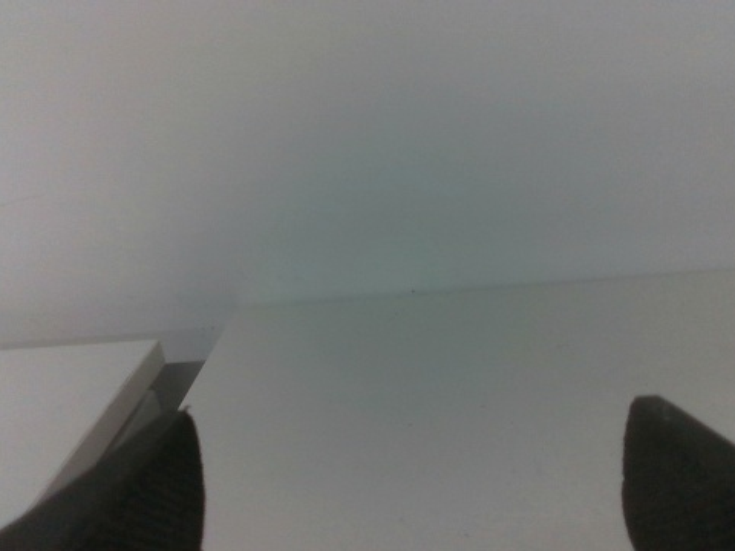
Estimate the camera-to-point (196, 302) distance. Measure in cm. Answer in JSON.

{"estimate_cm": 69.0}

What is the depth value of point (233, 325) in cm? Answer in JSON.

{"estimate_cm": 64.6}

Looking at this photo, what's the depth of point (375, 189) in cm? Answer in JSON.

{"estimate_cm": 63.0}

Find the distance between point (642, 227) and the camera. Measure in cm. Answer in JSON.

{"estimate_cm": 62.8}

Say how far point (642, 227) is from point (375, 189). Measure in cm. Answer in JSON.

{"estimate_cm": 24.6}

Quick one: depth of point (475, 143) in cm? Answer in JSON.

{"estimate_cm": 60.5}

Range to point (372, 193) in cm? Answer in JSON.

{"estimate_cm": 63.1}

